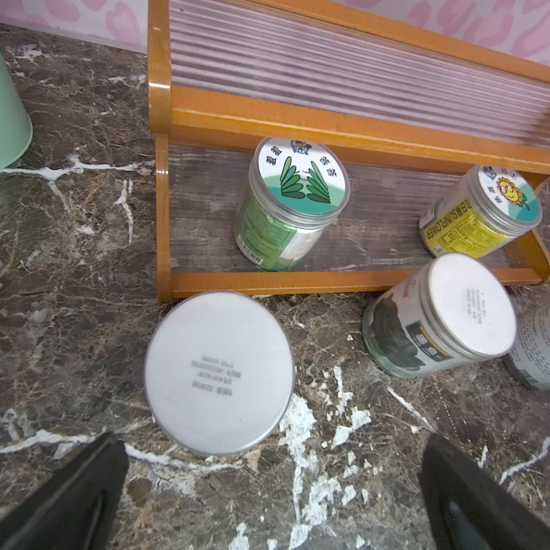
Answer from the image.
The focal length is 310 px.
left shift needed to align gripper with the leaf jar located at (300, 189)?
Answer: no
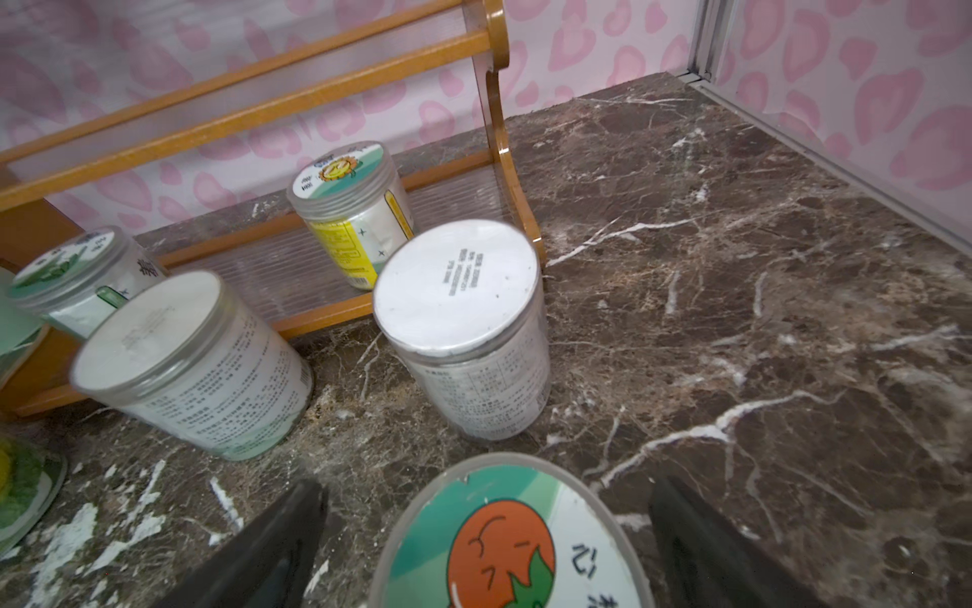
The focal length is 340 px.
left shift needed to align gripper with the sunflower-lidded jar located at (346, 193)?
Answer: yes
